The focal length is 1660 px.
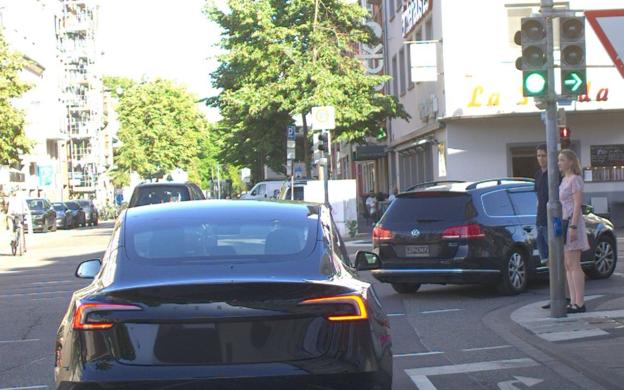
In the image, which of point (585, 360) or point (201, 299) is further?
point (585, 360)

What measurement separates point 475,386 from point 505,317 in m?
6.04

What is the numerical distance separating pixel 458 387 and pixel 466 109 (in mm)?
34433

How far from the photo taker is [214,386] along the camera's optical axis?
8.14 m

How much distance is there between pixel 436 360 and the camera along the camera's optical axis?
46.1 feet

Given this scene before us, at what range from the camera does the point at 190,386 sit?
8164mm

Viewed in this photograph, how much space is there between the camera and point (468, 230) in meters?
20.1

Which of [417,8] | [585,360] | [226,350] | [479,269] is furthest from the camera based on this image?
[417,8]

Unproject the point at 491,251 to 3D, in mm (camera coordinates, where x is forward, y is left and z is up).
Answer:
(20320, -2191, -693)

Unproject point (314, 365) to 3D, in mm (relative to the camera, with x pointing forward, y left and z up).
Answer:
(8154, -14, -833)

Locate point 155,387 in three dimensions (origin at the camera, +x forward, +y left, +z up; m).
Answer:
(8.08, 0.77, -0.93)

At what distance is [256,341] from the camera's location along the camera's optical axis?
27.1 ft

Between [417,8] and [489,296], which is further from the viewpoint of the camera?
[417,8]

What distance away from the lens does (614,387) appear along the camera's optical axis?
38.8 ft

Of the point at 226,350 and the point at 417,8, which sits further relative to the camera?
the point at 417,8

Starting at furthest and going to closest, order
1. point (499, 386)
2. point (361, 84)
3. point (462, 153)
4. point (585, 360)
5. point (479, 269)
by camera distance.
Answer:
1. point (361, 84)
2. point (462, 153)
3. point (479, 269)
4. point (585, 360)
5. point (499, 386)

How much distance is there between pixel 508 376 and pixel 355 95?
3645 cm

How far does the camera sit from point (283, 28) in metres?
49.4

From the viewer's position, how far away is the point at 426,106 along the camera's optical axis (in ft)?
186

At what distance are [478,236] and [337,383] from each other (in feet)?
39.6

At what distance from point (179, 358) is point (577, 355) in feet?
21.0

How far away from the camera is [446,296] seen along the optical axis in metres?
21.0

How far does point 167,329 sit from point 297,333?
0.65 meters
